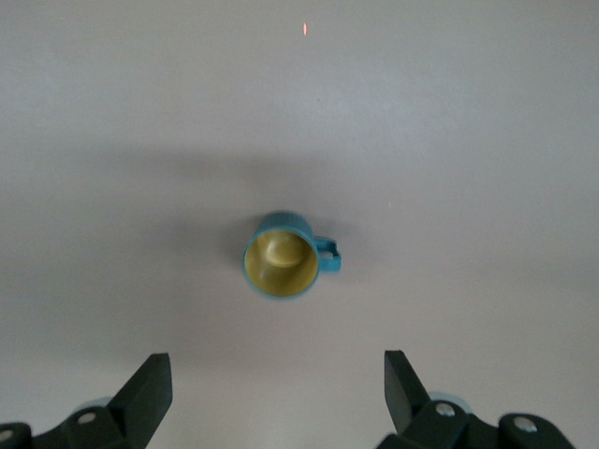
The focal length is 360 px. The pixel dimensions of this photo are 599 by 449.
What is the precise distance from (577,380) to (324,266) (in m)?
0.415

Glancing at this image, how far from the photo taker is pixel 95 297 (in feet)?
1.597

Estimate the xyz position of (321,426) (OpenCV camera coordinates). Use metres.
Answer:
(0.029, 0.296, 0.532)

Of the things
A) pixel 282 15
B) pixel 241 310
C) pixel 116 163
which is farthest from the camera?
pixel 241 310

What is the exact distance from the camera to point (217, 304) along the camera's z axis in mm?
488

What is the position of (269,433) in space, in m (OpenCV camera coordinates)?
(-0.049, 0.310, 0.536)

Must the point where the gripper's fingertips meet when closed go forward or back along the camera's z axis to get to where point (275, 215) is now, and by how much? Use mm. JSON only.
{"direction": "forward", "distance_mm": 281}

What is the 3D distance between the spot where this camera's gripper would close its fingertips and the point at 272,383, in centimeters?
39.0

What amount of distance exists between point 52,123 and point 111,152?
0.076 meters

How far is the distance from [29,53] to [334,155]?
37.5cm

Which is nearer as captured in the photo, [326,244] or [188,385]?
[326,244]

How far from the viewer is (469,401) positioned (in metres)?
0.520

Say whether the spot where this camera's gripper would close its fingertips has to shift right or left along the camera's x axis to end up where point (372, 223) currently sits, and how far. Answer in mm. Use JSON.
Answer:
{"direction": "right", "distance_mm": 100}

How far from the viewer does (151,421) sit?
130mm

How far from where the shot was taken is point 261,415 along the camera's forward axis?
0.529 meters

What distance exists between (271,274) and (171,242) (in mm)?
137

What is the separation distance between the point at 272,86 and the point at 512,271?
1.266 feet

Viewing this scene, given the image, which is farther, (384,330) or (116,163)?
(384,330)

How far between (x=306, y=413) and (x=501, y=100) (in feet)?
1.614

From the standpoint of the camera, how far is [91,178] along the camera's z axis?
0.449 metres

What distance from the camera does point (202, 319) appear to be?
49.3 centimetres

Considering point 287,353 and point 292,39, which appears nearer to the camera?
point 292,39

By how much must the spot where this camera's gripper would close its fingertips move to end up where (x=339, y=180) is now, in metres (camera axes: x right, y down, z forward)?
(0.057, -0.116, 0.283)

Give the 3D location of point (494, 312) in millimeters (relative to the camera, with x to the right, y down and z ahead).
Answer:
(261, 118, 487)

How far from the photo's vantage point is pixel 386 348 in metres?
0.501

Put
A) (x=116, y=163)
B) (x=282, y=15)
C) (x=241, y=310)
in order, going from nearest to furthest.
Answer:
(x=282, y=15) → (x=116, y=163) → (x=241, y=310)

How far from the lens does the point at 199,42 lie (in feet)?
1.351
